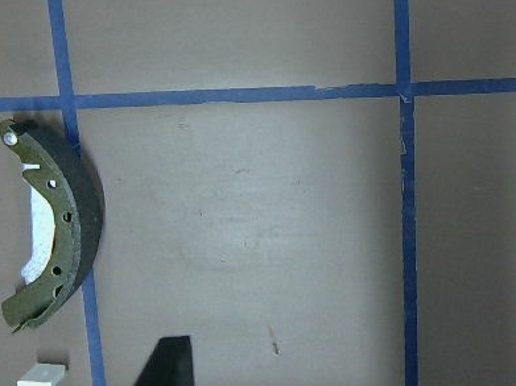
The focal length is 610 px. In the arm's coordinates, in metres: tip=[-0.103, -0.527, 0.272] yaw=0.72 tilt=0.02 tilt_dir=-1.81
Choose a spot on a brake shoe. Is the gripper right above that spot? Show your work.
Brake shoe: pixel (54, 224)
Spot straight below the gripper: (356, 158)
Gap right in the picture ≈ -0.213 m
Gap up in the picture ≈ -0.041 m
Picture right, in the arm's axes = (cos(yaw), sin(yaw)) = (cos(0.72), sin(0.72)) = (0.752, 0.659)
Picture up, in the arm's axes = (-sin(yaw), cos(yaw)) = (-0.659, 0.752)
Move = gap right * picture right + gap up * picture up = -0.213 * (0.752, 0.659) + (-0.041) * (-0.659, 0.752) = (-0.133, -0.171) m
New position = tip + move = (-0.103, -0.527) + (-0.133, -0.171) = (-0.236, -0.698) m
Distance to move = sqrt((-0.133)^2 + (-0.171)^2) = 0.217 m
Lined up (within 0.02 m)? 0.217 >= 0.02, so no
